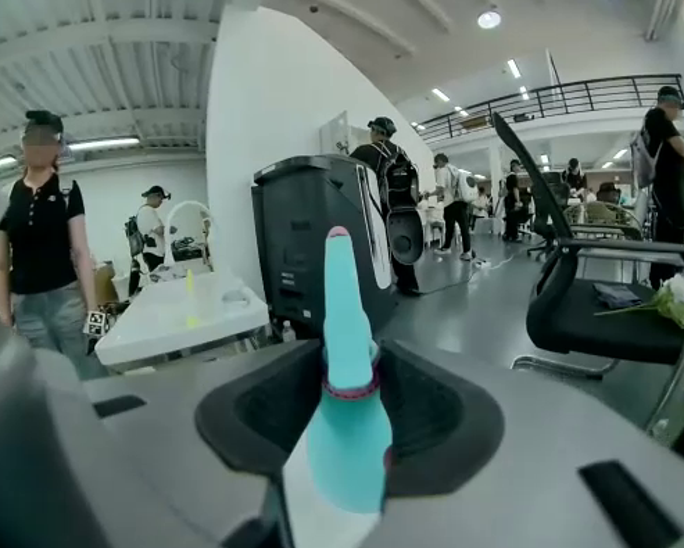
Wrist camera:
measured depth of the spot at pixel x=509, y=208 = 317.1 centimeters
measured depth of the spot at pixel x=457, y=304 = 147.0 centimeters
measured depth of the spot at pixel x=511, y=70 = 269.2 centimeters
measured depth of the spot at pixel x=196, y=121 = 238.6 centimeters
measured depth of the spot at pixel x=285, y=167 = 89.5 centimeters
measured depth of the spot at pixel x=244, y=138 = 103.9 centimeters
